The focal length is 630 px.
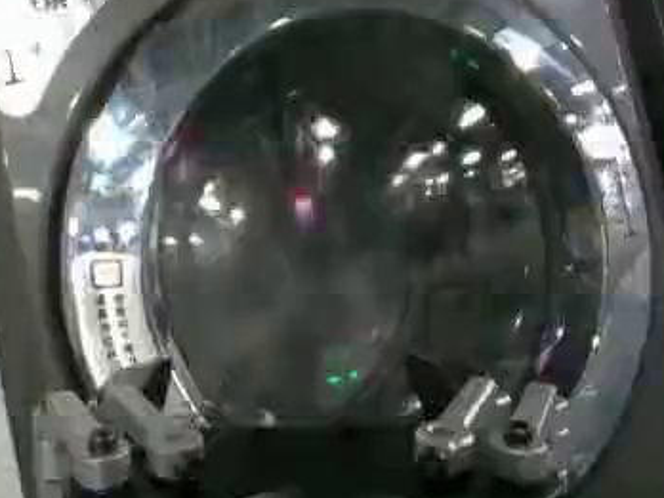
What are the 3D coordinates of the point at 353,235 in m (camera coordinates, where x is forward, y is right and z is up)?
(0.576, 0.018, 0.013)

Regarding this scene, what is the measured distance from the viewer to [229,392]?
539mm

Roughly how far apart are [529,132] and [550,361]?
21.1cm

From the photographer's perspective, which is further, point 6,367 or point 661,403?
point 661,403

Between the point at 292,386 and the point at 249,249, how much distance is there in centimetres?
12.5

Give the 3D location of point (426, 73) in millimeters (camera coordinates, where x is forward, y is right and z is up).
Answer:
(587, 86, 163)

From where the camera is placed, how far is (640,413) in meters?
0.66

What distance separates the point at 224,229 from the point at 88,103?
0.507ft

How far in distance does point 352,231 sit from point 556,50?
0.836 feet

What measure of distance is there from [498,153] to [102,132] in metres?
0.36

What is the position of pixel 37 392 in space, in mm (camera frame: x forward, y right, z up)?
(478, -232, -113)

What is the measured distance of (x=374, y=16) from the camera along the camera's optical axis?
0.56 m

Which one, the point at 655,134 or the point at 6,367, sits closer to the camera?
the point at 6,367

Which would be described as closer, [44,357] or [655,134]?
[44,357]

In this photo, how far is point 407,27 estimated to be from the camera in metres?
0.57

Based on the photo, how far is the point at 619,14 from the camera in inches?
26.18

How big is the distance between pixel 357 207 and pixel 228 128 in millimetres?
137

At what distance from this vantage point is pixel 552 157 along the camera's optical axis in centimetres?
60.5

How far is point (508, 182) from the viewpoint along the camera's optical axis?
611mm

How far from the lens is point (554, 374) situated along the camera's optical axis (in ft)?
1.98

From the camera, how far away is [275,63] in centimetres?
53.9
